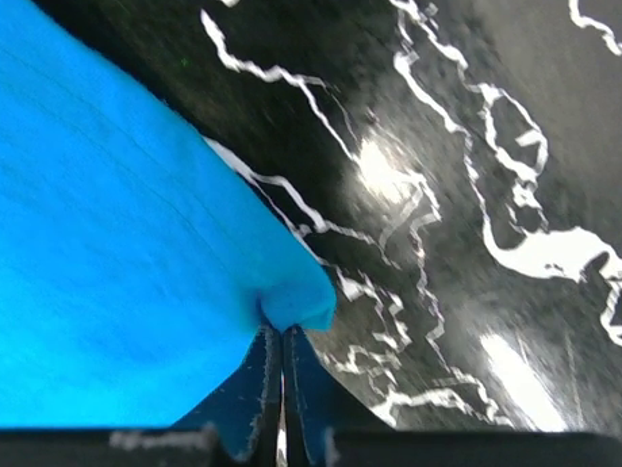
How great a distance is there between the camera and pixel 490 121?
0.13 m

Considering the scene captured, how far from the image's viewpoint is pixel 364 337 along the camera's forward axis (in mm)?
155

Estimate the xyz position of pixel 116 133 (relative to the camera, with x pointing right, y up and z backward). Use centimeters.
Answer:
(-4.5, 2.3, -12.3)

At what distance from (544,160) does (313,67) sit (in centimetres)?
6.2

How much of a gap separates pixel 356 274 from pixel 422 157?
0.117 ft

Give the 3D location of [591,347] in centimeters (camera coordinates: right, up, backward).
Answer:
(8.5, -3.5, -16.1)

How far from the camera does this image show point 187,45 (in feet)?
0.39

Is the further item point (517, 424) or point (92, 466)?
point (517, 424)

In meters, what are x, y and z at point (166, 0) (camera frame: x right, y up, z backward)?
(-0.031, 0.050, -0.115)

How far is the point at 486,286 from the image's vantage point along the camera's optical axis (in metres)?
0.15

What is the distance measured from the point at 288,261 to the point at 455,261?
1.79 inches

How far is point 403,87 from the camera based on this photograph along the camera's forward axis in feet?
0.41

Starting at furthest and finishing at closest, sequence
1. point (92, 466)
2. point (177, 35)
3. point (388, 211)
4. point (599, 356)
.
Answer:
point (599, 356) > point (388, 211) > point (177, 35) > point (92, 466)

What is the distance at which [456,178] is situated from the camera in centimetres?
13.5

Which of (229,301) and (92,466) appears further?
(229,301)

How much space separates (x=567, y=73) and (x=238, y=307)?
100mm

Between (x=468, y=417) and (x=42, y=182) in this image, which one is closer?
(x=42, y=182)

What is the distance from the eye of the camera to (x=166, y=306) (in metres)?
0.15

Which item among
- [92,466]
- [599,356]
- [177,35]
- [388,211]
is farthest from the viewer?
[599,356]

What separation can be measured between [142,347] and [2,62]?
3.21 inches

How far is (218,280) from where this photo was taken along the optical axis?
5.63 inches

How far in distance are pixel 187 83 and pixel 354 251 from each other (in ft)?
0.20

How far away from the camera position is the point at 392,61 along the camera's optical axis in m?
0.12
